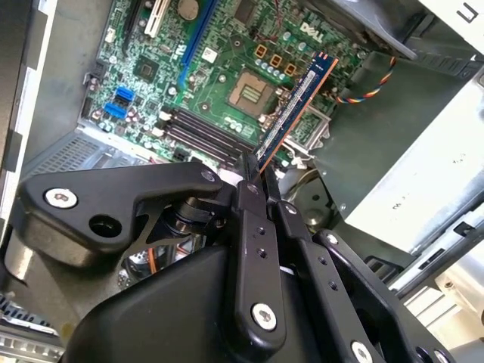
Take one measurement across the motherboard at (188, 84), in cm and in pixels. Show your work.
True size ≈ 28.3 cm
Edge pixels: (87, 84), (347, 84)
Size in the image = 347 - 87 = 260 px
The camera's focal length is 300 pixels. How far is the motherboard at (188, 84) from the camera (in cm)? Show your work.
Distance = focal length × true size / size in the image = 300 × 28.3 / 260 = 32.7 cm
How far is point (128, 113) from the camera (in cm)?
32.9
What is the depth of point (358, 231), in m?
0.359
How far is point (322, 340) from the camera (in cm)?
6.9
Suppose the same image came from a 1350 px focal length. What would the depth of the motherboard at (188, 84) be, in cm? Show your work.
Distance = focal length × true size / size in the image = 1350 × 28.3 / 260 = 146.9 cm
